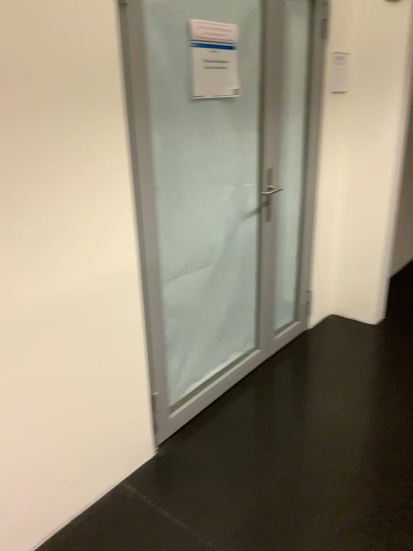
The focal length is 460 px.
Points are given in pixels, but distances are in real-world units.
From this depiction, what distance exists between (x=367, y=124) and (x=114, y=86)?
185 centimetres

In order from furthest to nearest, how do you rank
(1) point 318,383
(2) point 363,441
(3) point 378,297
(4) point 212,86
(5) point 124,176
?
(3) point 378,297, (1) point 318,383, (2) point 363,441, (4) point 212,86, (5) point 124,176

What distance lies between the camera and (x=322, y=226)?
2971 millimetres

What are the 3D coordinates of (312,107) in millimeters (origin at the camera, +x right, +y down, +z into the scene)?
(606, -922, 2621)

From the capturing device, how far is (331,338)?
3014 millimetres

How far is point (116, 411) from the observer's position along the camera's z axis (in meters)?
1.84

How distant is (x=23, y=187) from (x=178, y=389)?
50.5 inches

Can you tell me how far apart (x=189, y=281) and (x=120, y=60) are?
38.5 inches

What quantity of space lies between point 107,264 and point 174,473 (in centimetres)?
95

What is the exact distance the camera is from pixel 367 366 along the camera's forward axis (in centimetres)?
268

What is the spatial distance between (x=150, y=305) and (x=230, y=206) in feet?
2.15

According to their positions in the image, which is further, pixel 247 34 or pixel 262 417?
pixel 262 417

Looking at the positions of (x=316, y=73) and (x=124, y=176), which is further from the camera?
(x=316, y=73)

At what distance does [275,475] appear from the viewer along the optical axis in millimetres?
1914

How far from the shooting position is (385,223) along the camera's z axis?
9.90ft

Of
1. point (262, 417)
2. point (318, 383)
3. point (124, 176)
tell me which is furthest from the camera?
point (318, 383)

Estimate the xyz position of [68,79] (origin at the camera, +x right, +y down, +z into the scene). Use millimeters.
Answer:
(-403, -559, 1356)

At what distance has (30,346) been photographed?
1.45 meters

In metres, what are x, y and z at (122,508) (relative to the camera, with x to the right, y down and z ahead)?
(-0.32, 0.92, 1.78)

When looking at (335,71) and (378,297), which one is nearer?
(335,71)

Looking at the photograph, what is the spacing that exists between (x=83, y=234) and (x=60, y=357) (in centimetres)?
42

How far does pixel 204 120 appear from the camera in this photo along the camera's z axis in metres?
2.02

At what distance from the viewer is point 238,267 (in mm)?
2402
